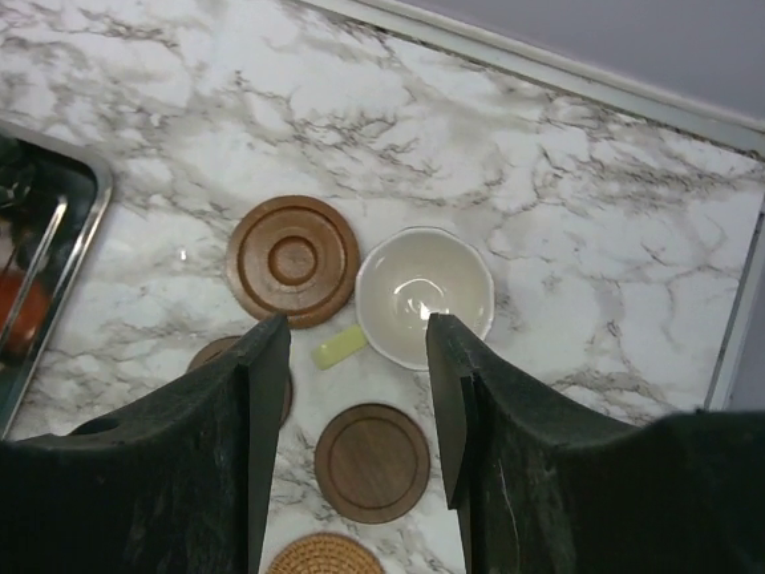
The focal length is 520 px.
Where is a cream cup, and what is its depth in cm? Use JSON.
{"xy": [425, 295], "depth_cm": 33.2}
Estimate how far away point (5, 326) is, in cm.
43.3
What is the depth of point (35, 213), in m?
0.447
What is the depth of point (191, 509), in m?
0.069
